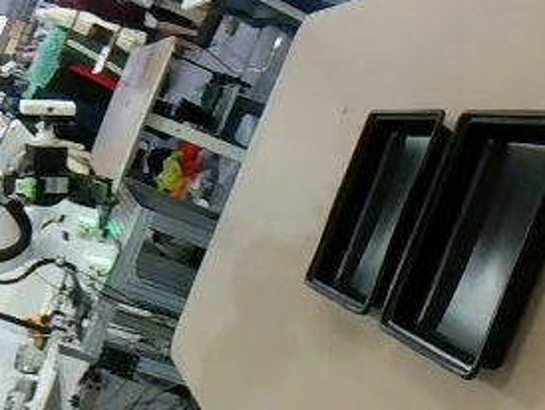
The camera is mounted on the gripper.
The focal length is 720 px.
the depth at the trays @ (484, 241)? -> roughly 53.3 cm
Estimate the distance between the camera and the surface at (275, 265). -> roughly 88.9 cm
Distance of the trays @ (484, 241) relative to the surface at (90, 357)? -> roughly 233.2 cm
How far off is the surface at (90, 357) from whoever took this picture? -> roughly 263.3 cm
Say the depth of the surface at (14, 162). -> roughly 98.3 cm
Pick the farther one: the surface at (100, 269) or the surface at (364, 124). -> the surface at (100, 269)
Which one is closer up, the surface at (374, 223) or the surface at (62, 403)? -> the surface at (374, 223)
